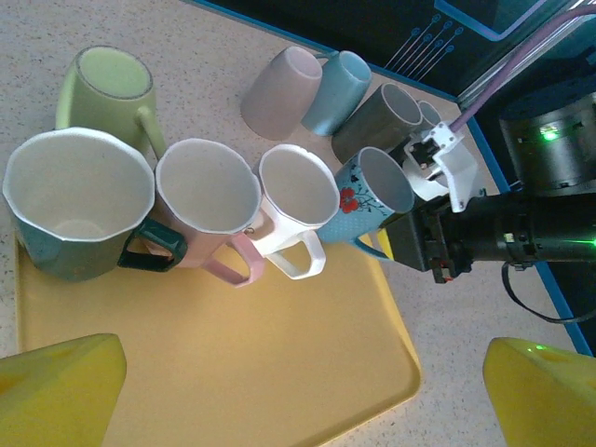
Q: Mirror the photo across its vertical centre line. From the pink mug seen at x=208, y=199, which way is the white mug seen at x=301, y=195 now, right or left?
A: Left.
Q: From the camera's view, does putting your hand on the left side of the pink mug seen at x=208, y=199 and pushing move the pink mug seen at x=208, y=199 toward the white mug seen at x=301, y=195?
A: Yes.
